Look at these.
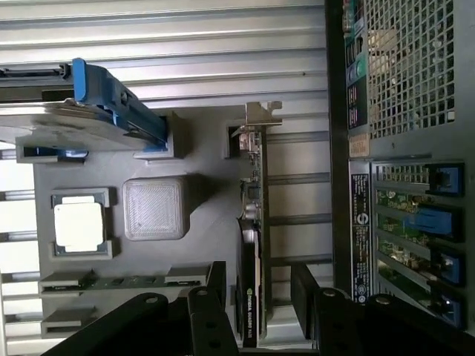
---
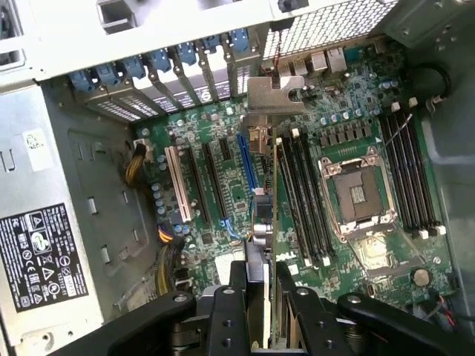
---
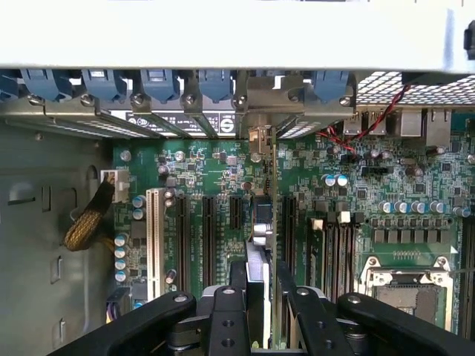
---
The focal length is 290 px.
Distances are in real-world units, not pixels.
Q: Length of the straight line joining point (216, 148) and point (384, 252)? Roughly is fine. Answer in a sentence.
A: From point (216, 148) to point (384, 252) it is 16 cm.
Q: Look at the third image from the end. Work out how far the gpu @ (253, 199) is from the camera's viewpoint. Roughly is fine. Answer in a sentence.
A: The z-distance from the camera to the gpu @ (253, 199) is 20 cm.
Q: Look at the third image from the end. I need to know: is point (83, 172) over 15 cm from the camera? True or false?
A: true
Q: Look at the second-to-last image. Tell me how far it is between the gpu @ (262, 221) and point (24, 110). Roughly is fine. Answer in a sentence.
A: The distance from the gpu @ (262, 221) to point (24, 110) is 17 cm.
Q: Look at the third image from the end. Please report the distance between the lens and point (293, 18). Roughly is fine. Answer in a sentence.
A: The z-distance from the camera to point (293, 18) is 27 cm.
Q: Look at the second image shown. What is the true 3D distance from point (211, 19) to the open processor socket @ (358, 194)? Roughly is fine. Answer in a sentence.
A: The direct distance between point (211, 19) and the open processor socket @ (358, 194) works out to 25 cm.
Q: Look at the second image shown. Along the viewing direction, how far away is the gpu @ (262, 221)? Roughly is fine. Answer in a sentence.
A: Looking through the camera, the gpu @ (262, 221) is about 15 cm away.
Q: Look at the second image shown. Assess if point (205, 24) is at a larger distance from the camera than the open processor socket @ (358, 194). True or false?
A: false
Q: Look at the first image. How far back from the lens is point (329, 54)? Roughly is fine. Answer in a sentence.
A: The z-distance from the camera to point (329, 54) is 26 cm.
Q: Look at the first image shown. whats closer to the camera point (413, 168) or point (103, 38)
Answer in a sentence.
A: Looking at point (413, 168) and point (103, 38), what sits nearer the lens is point (413, 168).
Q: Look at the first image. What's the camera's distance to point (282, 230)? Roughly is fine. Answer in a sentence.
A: Point (282, 230) sits 28 cm from the camera.
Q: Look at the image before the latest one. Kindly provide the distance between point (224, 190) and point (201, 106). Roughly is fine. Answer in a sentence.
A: Taking depth into account, point (224, 190) and point (201, 106) are 10 cm apart.
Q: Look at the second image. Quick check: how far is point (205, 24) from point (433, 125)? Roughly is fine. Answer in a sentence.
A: In the real scene, point (205, 24) and point (433, 125) are separated by 28 cm, point to point.
